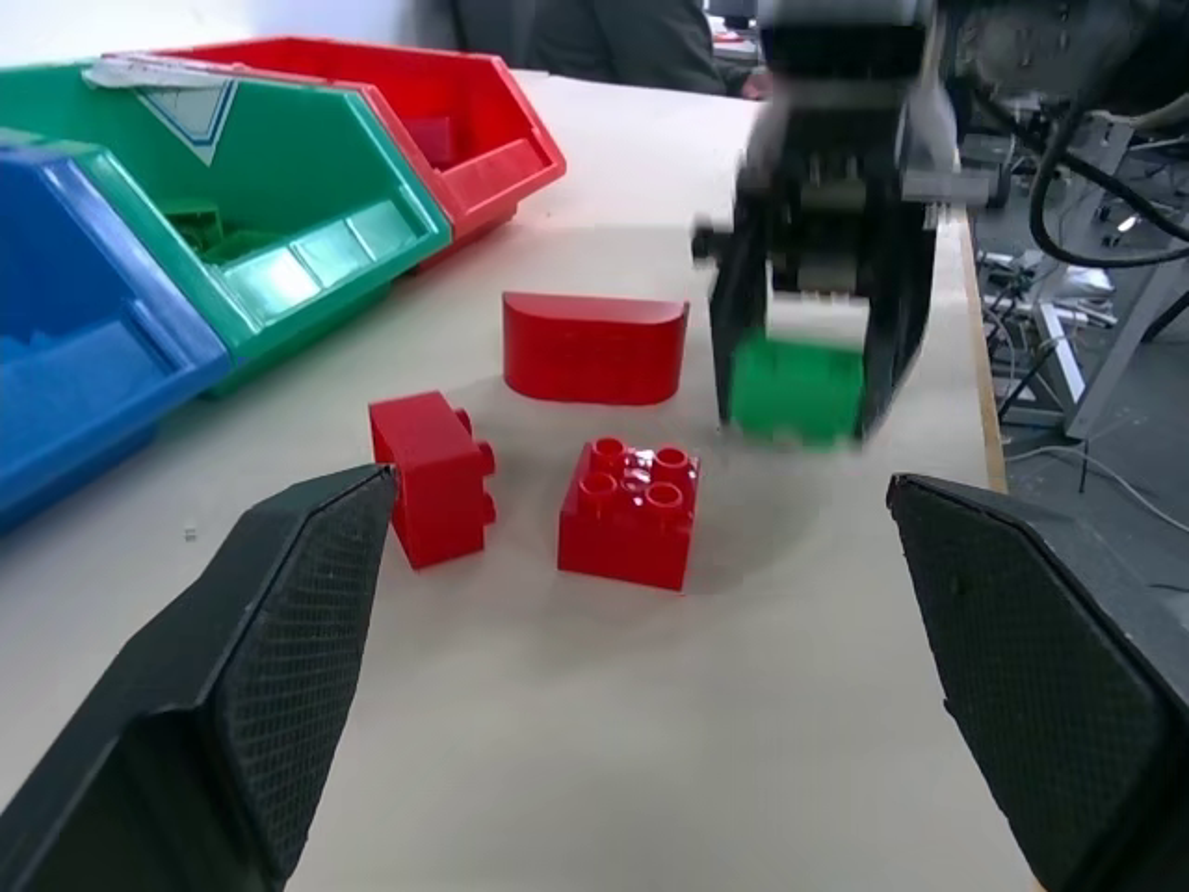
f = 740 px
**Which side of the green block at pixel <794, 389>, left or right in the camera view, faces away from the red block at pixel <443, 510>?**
right

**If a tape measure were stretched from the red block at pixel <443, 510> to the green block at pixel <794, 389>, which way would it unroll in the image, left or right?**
right

